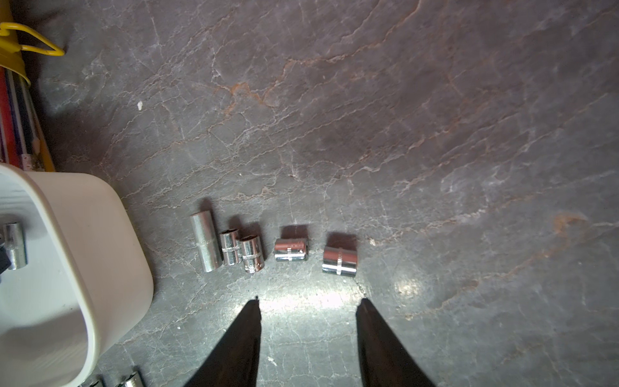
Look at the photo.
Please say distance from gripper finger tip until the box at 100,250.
Something like 0.181 meters.
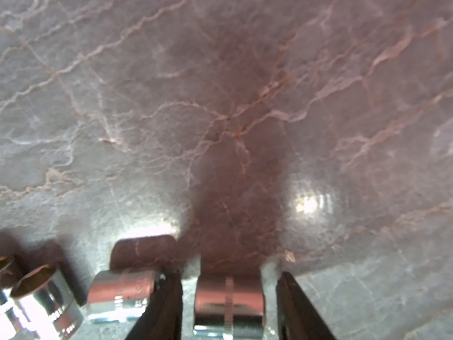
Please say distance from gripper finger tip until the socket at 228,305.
Something like 0.010 meters.
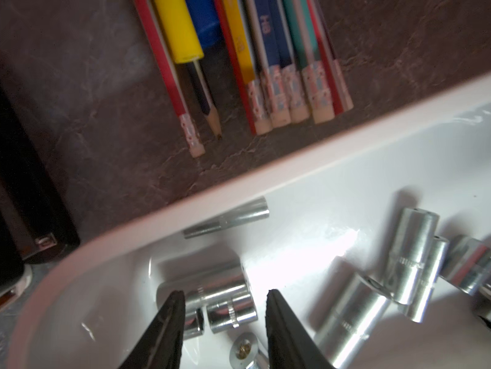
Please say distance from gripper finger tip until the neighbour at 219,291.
Something like 0.012 meters.
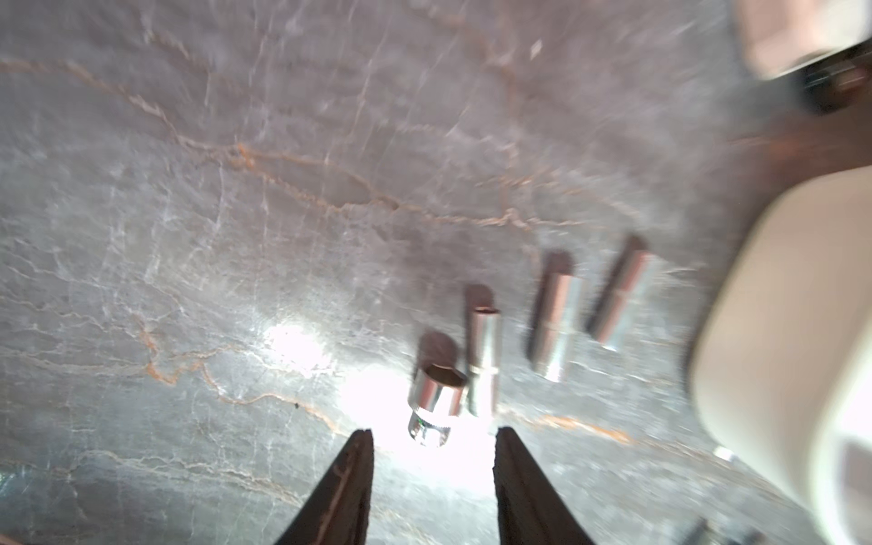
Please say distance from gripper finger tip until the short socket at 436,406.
Something like 0.042 meters.
